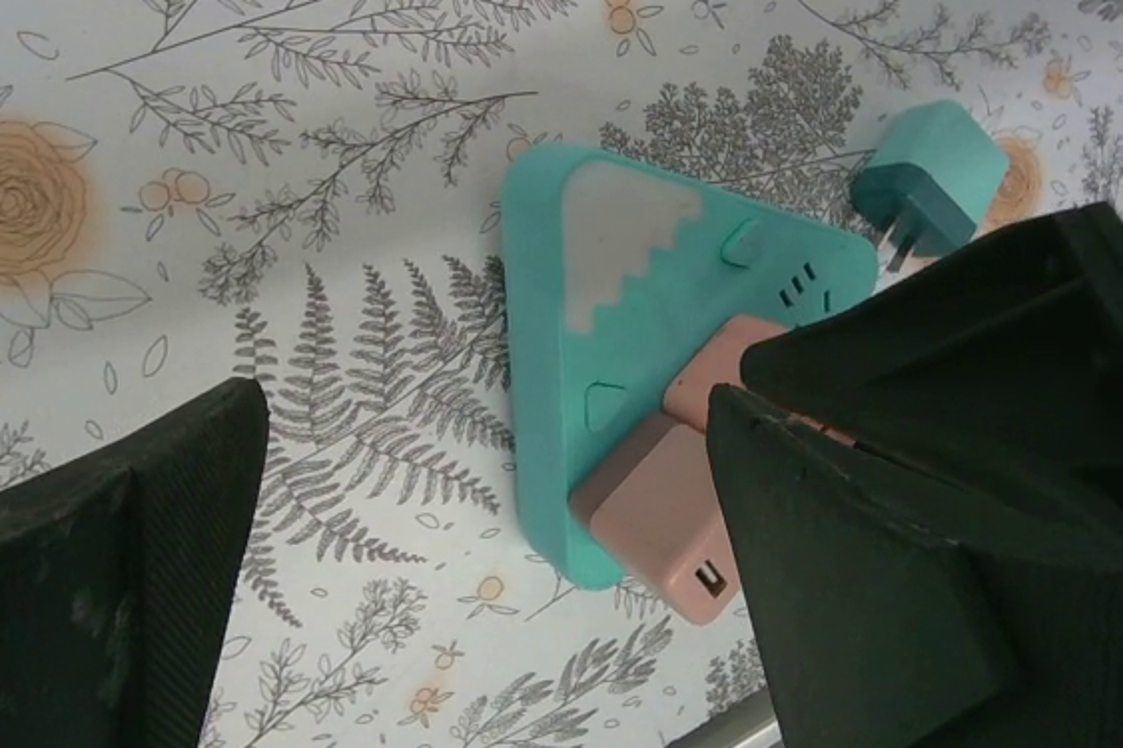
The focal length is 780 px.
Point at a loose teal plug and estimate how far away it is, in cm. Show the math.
Pixel: (924, 178)
Opposite edges: (879, 228), (985, 131)
Apparent size = √((985 − 879)² + (228 − 131)²) = 144 px
Physical size ≈ 5.1 cm
Depth = focal length × physical size ÷ apparent size = 780 × 5.1 ÷ 144 = 27.6 cm
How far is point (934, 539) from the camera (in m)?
0.073
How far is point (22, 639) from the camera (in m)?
0.073
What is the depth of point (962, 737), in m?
0.069
